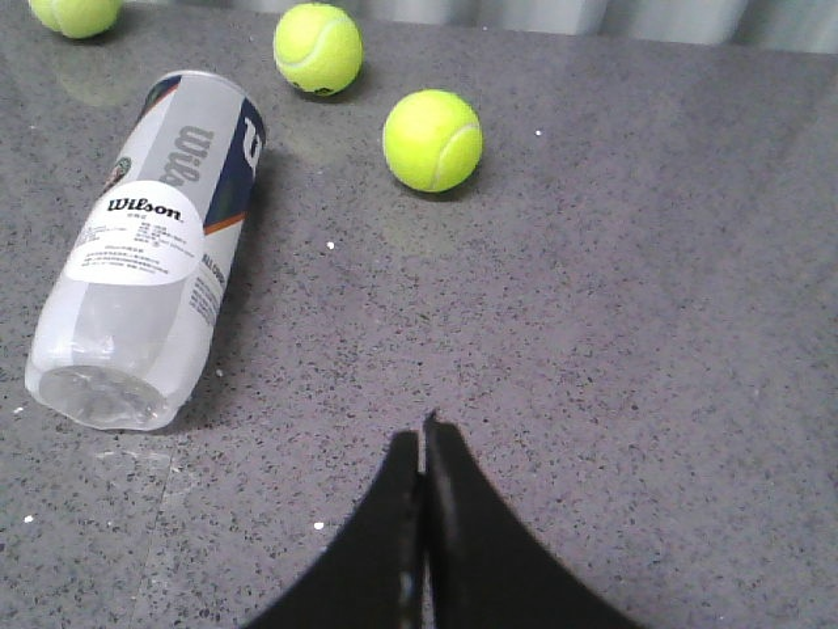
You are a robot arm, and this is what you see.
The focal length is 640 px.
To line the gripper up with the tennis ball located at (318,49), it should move 76 millimetres left and 76 millimetres up.
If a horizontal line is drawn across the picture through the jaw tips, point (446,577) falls below it.
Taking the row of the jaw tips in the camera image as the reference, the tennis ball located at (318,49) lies above it.
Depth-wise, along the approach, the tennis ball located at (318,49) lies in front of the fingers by 408 millimetres.
